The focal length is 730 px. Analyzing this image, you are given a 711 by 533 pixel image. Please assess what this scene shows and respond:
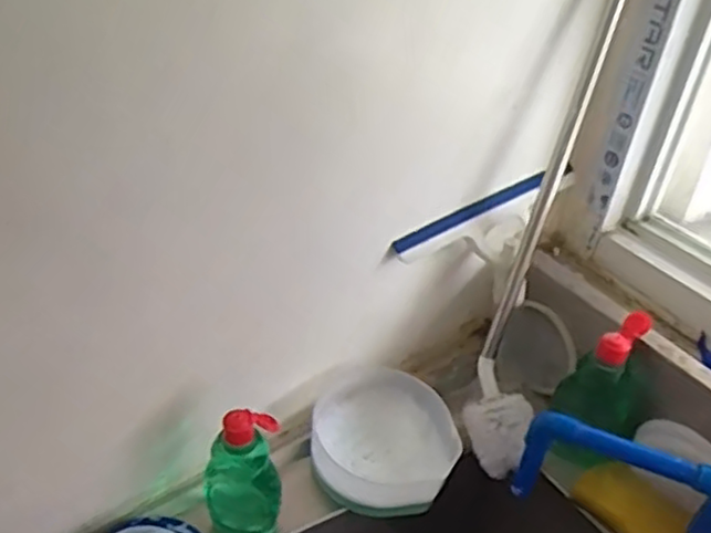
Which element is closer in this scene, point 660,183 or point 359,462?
point 359,462

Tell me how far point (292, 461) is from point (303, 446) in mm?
21

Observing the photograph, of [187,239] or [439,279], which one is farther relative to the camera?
[439,279]

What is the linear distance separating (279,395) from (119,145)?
339 mm

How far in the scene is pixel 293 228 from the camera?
66.7 centimetres

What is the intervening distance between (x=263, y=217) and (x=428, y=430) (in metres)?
0.300

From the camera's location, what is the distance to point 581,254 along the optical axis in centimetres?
87.5

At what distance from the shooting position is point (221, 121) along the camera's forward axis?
0.560 metres

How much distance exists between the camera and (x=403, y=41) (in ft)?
2.082

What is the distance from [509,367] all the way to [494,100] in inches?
12.11

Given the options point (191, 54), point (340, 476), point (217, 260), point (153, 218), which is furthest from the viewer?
point (340, 476)

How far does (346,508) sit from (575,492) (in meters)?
0.225

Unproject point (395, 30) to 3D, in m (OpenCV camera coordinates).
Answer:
(0.031, -0.195, 0.624)

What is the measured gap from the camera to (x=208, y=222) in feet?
1.969

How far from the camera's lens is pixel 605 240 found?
849 mm

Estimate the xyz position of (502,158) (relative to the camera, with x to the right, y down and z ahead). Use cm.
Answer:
(14.6, -10.7, 76.4)

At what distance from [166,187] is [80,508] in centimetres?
30.7

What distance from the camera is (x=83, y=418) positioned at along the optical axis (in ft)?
1.881

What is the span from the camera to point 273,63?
0.569 m

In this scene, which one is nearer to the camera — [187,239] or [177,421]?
[187,239]

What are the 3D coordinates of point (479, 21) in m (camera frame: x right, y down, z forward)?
(0.105, -0.211, 0.662)

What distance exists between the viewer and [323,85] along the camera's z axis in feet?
2.014

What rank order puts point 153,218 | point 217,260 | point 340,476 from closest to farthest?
point 153,218
point 217,260
point 340,476
